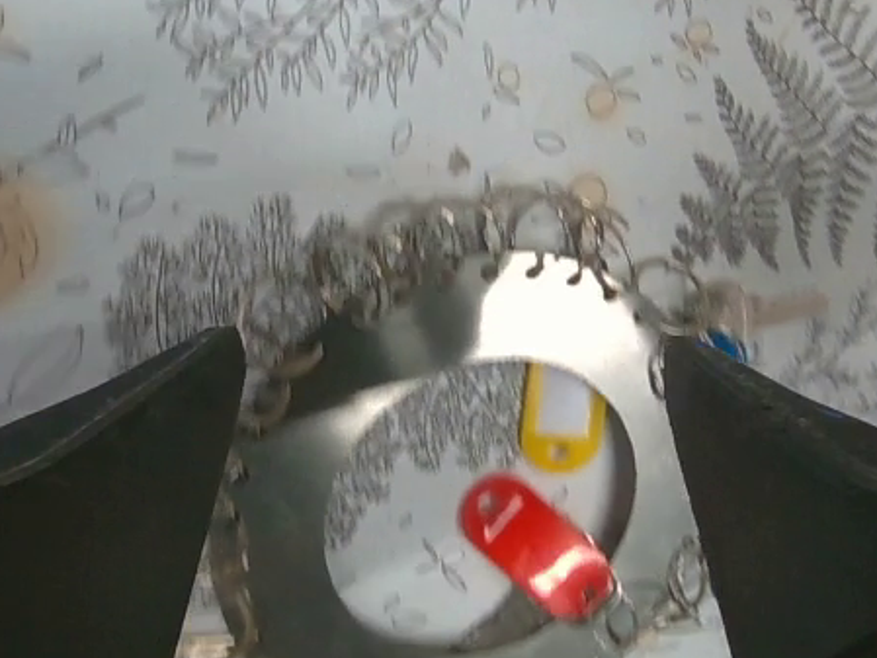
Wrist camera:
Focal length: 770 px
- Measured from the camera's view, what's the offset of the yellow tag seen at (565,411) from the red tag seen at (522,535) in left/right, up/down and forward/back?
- Right 12 mm / up 34 mm / forward 3 mm
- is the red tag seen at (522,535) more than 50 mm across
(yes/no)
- No
